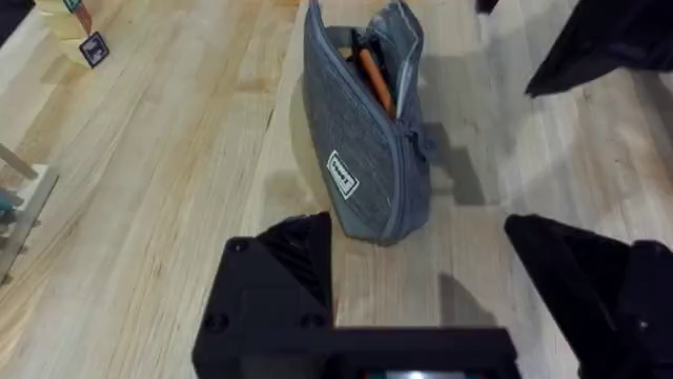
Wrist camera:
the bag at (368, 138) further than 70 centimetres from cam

No

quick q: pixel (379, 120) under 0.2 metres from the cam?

No

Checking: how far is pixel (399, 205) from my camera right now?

0.277 metres

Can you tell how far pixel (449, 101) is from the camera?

0.410 metres

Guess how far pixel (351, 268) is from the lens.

0.314 metres

